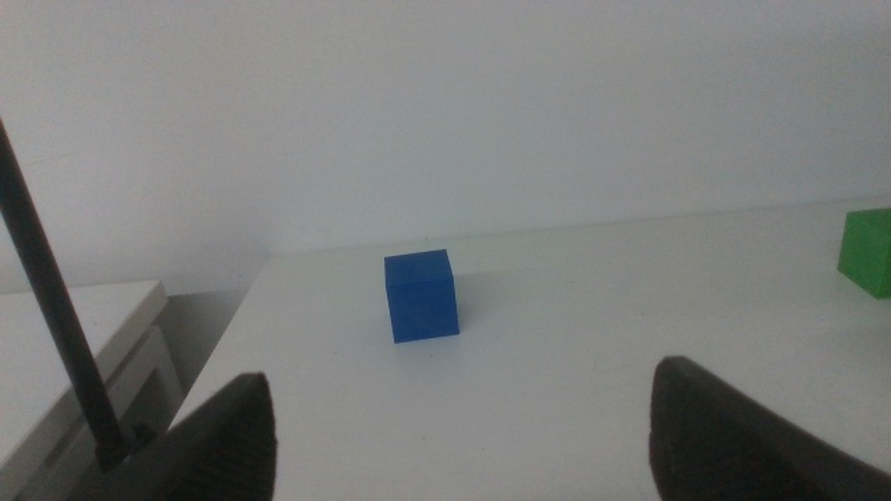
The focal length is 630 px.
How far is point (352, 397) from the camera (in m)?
0.433
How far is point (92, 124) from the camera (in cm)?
60.9
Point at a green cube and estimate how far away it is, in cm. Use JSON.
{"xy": [868, 251], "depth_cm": 48.2}
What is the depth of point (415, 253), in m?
0.518
